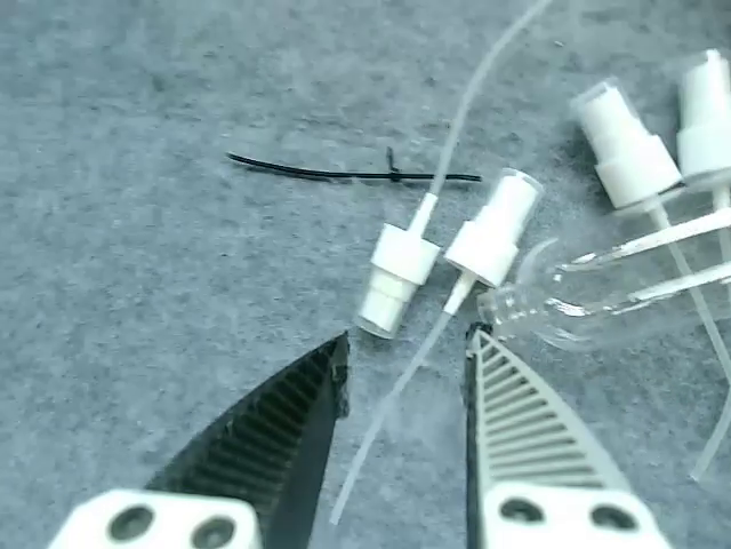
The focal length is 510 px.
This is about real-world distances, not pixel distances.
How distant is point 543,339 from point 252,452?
0.139 meters

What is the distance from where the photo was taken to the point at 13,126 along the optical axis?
0.265 m

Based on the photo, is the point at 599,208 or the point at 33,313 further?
the point at 33,313

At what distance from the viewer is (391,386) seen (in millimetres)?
213

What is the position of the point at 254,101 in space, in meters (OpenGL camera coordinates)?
(-0.050, 0.078, -0.234)

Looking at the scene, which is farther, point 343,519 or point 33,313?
point 33,313

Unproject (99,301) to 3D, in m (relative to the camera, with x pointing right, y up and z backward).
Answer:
(-0.127, -0.013, -0.248)

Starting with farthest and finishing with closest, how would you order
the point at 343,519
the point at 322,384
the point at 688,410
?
the point at 343,519, the point at 688,410, the point at 322,384

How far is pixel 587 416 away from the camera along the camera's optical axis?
19.4 centimetres

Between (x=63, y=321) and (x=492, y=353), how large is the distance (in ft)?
0.722

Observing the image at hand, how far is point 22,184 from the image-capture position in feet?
0.859

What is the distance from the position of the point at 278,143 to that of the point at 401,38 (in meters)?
0.069

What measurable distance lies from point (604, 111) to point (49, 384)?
0.271 meters

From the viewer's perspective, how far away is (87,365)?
248mm

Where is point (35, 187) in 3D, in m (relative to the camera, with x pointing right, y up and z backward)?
(-0.165, 0.044, -0.260)

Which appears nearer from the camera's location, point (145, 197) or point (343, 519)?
point (343, 519)

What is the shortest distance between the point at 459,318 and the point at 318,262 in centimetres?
6.5

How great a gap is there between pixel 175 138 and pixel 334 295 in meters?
0.107

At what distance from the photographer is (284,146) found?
0.229 m

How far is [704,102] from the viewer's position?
0.176m

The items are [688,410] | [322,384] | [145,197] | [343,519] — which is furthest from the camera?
[145,197]

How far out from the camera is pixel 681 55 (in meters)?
0.193

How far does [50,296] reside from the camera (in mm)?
255
